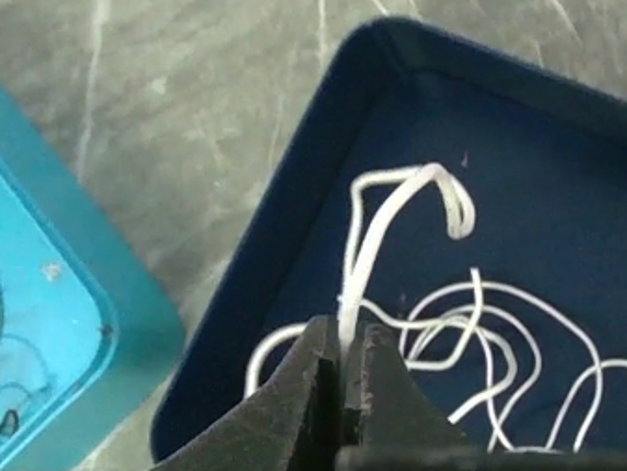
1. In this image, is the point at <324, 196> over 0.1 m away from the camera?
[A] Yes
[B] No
A
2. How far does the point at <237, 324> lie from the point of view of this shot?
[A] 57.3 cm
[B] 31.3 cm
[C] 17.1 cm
B
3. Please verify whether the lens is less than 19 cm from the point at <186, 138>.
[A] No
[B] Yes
A
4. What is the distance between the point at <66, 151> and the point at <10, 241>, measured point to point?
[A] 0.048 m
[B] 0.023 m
A
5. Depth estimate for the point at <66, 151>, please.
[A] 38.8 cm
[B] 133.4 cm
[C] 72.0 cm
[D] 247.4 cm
A
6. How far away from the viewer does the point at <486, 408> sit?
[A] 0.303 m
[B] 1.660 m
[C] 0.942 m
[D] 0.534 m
A
